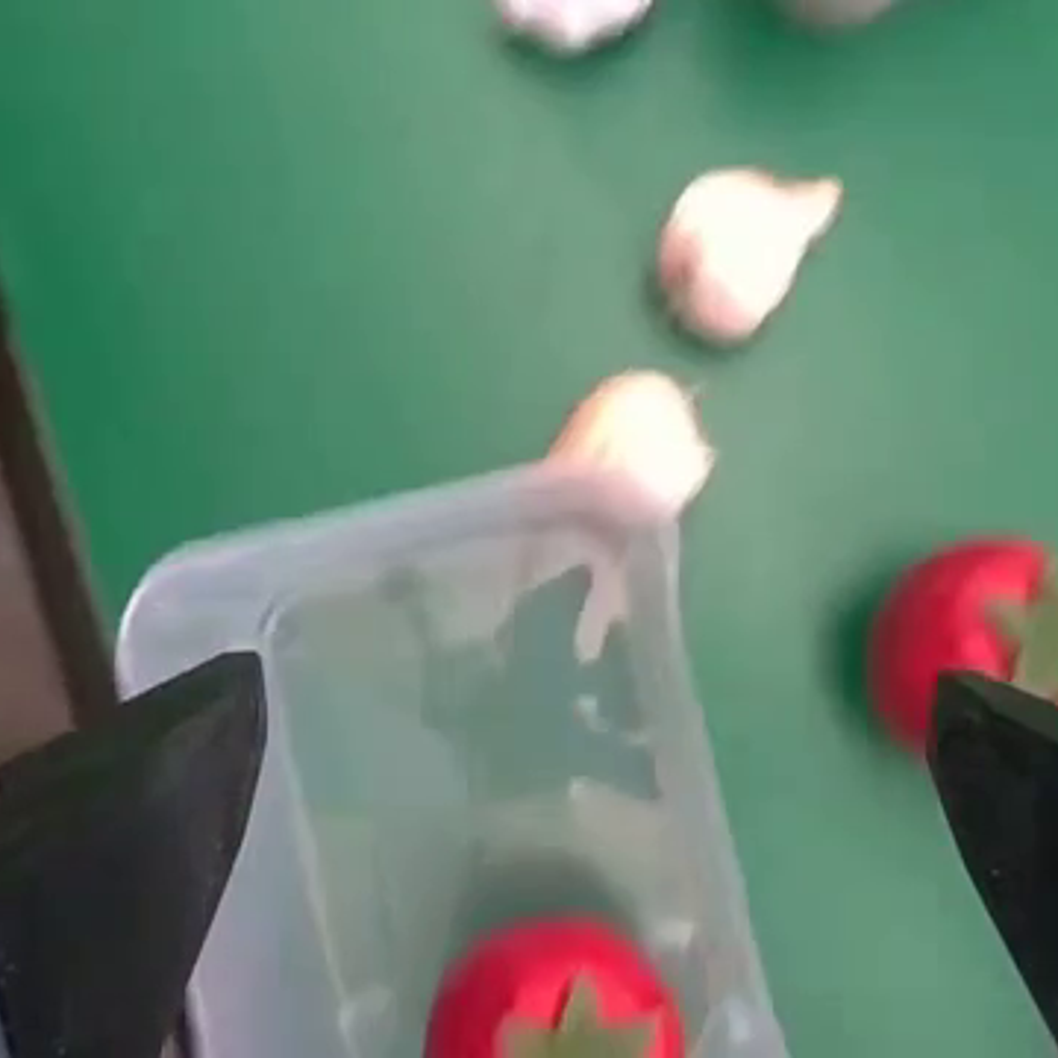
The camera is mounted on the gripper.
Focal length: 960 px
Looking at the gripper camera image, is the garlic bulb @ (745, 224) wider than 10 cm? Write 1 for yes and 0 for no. 0
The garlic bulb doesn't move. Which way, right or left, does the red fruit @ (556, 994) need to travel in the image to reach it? Right.
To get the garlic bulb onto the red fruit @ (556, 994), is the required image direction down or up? Down.
